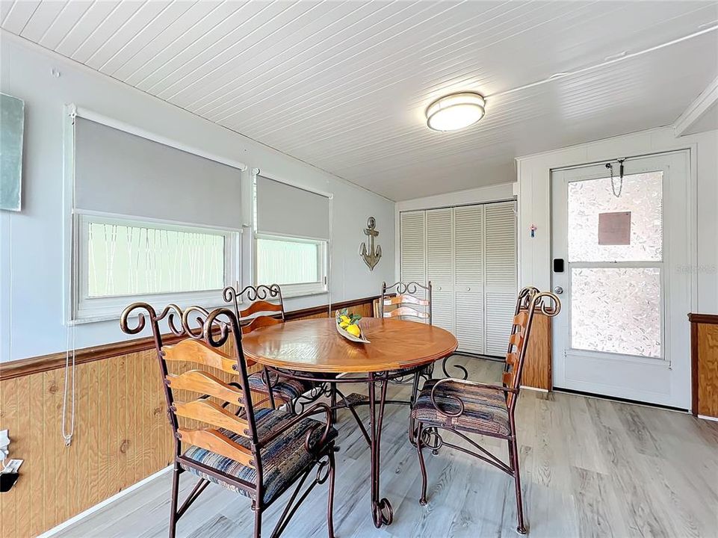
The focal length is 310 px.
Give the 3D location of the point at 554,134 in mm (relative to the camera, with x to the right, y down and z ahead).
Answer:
(1661, -1138, 2605)

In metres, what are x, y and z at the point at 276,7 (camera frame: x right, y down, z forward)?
(-0.35, -1.10, 1.29)

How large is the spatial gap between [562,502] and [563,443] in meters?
0.65

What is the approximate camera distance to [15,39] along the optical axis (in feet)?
4.61

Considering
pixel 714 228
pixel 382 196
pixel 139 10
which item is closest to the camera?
pixel 139 10

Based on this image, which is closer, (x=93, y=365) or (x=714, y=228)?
(x=93, y=365)

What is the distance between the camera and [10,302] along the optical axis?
4.55 ft

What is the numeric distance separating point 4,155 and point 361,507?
237 cm

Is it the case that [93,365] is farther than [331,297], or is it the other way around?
[331,297]

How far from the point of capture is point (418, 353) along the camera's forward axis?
57.0 inches

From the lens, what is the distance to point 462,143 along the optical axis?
273 cm

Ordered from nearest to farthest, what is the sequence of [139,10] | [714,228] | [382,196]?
[139,10] < [714,228] < [382,196]

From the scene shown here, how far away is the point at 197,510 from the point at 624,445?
8.87 ft

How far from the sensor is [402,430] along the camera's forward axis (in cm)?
238

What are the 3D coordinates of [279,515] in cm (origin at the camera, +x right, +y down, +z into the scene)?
(-40, 125, 156)

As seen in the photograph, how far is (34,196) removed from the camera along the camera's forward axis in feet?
4.81

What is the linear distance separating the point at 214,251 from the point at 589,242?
3335 millimetres

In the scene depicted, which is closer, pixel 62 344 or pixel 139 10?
pixel 139 10

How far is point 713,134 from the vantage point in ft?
7.88

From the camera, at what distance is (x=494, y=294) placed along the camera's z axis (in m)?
4.21

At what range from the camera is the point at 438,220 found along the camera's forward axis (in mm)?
4652

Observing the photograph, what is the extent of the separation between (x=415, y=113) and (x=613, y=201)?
206 centimetres

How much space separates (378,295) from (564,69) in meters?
3.28
